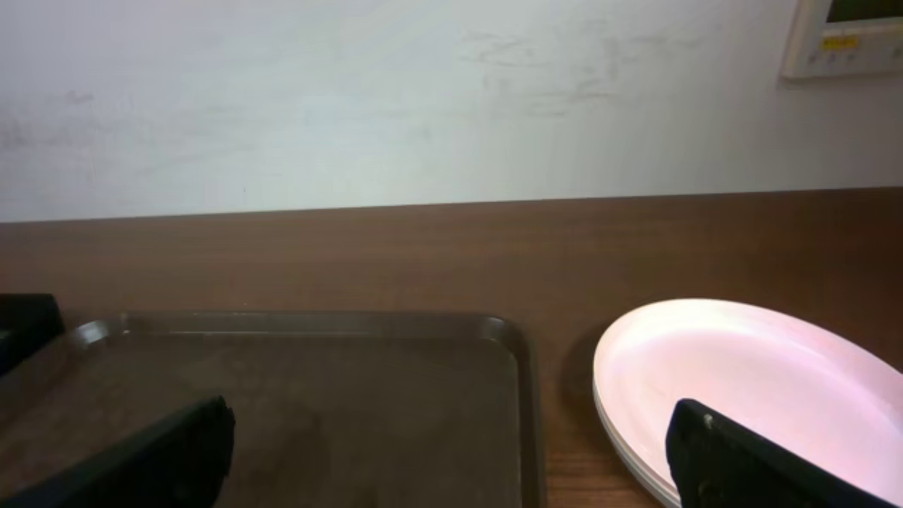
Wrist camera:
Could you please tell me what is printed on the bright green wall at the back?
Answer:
The wall is actually whitish rather than bright green, with only faint marks on it.
How far is the plates near (747, 381) from my fingertips (cm)? Round it. Answer in JSON.
Answer:
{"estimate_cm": 30}
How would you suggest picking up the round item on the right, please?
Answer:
Grip it gently by the rim and keep it level.
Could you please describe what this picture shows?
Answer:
A dark tray and a small stack of pale pinkish-white plates sit on a brown wooden surface against a whitish wall, with two black gripper fingers in the foreground.
